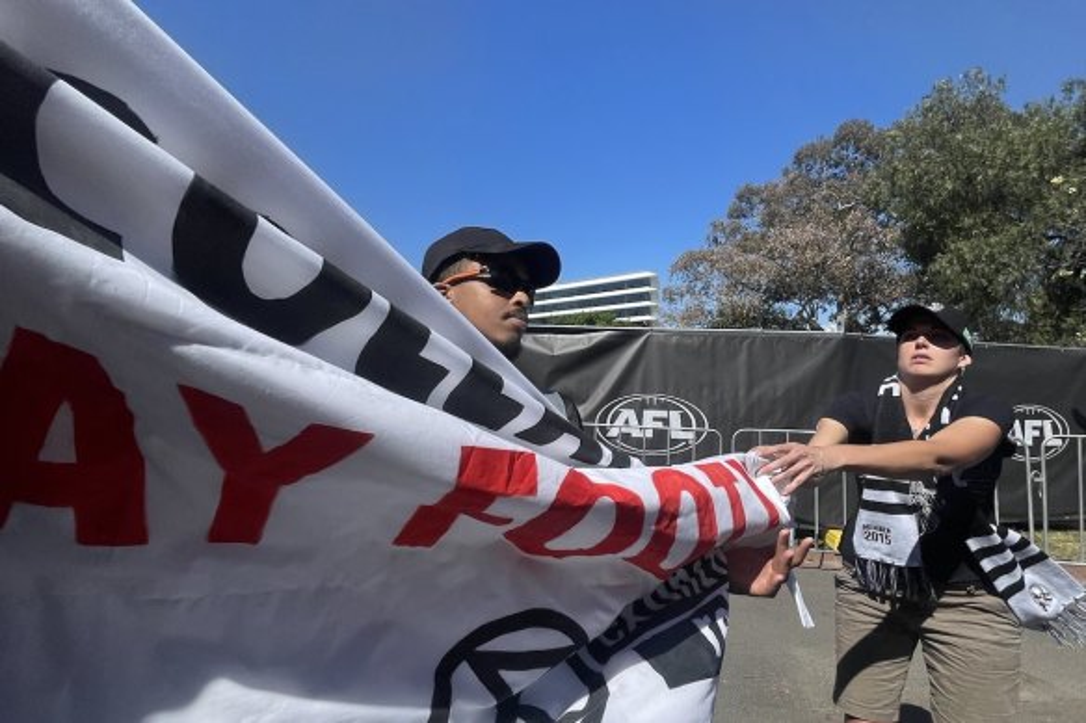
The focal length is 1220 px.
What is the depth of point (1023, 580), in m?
2.54
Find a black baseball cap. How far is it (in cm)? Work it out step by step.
Pixel: (493, 246)
Opposite edges: (426, 249), (560, 261)
Size in pixels = sqrt((560 - 426)^2 + (261 - 249)^2) = 135 px
Real size: about 25.5 cm
Depth = focal length * real size / size in pixels = 1220 * 25.5 / 135 = 230.4 cm
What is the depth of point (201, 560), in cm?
173.9
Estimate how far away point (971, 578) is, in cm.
254.3
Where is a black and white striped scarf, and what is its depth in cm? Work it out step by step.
Pixel: (984, 539)
Opposite edges: (873, 441), (1085, 644)
Size in pixels = sqrt((1085 - 873)^2 + (644 - 441)^2) = 294 px
Real size: about 61.8 cm
Depth = focal length * real size / size in pixels = 1220 * 61.8 / 294 = 256.4 cm
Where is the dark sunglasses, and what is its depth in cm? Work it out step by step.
Pixel: (495, 281)
Opposite edges: (445, 279), (534, 289)
Size in pixels = sqrt((534 - 445)^2 + (289 - 279)^2) = 90 px
Real size: about 16.9 cm
Depth = focal length * real size / size in pixels = 1220 * 16.9 / 90 = 229.1 cm
